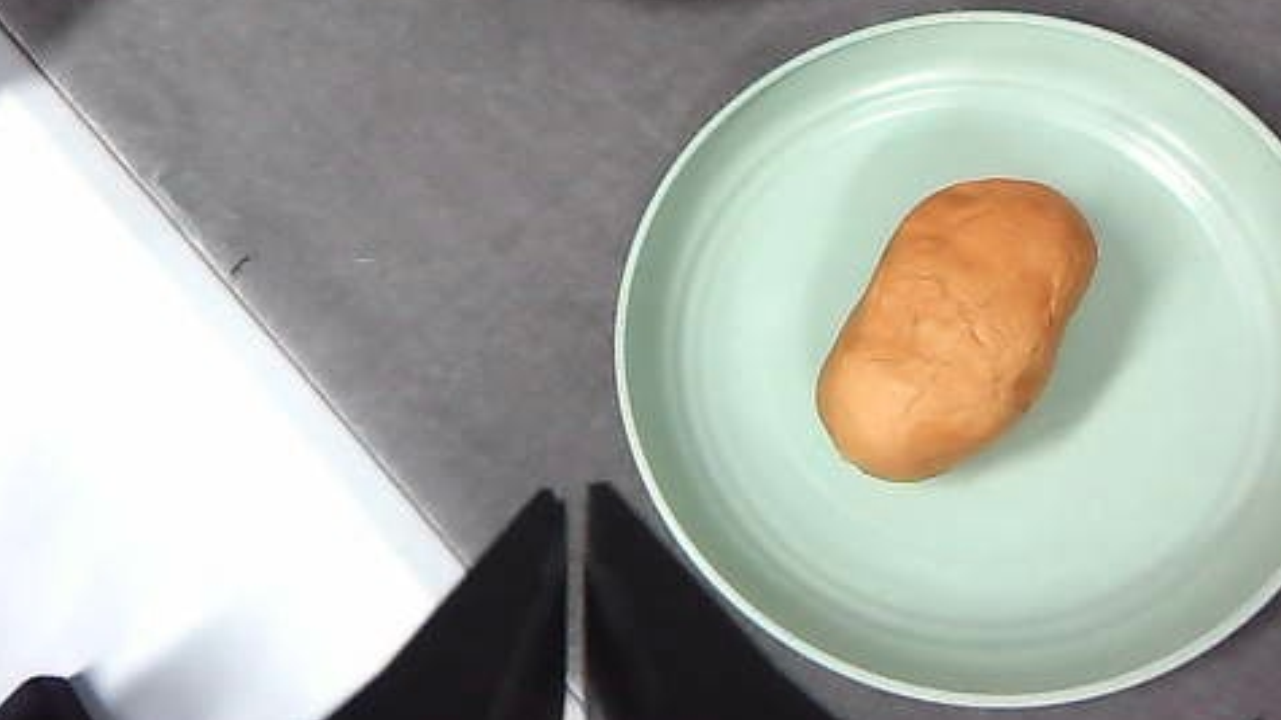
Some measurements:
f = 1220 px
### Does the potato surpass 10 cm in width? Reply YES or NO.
NO

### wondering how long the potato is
8.9 cm end to end.

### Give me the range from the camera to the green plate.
I'd estimate 33.5 cm.

